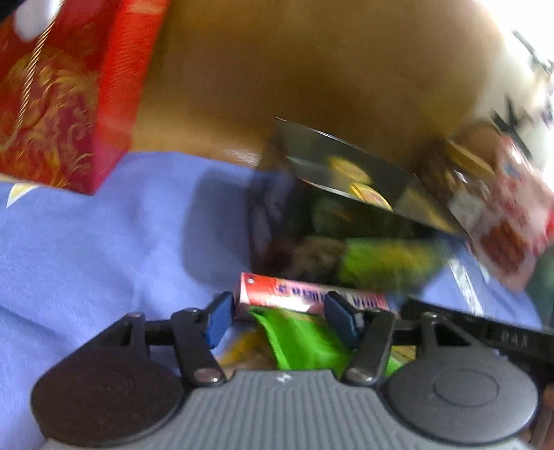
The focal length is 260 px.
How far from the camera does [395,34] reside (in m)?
0.211

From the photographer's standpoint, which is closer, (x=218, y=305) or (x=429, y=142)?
(x=218, y=305)

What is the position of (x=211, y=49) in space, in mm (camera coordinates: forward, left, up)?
(223, 81, 211)

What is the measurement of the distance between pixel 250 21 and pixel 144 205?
0.747ft

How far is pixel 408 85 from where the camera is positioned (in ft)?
0.867

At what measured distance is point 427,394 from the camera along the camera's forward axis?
4.6 centimetres

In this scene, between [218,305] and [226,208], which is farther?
[226,208]

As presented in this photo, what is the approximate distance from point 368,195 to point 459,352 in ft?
0.824

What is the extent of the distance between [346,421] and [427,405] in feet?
0.065

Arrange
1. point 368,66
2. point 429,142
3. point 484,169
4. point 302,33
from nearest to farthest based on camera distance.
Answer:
point 302,33 < point 368,66 < point 484,169 < point 429,142

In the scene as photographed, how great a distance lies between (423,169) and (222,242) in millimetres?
319

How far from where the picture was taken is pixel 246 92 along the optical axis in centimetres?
27.0

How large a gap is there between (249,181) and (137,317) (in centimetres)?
24.0

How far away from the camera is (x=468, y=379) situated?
48 mm

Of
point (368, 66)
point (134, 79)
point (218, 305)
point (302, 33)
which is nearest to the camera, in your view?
point (218, 305)

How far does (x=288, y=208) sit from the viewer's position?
0.165 metres

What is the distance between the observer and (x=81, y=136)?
0.513 ft

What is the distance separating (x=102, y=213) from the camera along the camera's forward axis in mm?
197

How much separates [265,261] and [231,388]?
0.144 metres

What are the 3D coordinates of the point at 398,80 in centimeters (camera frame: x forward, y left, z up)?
(26.0, -14.6, 20.0)

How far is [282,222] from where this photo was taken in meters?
0.173

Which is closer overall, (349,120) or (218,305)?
(218,305)

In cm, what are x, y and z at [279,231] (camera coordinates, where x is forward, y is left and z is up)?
(17.6, 0.3, 0.4)
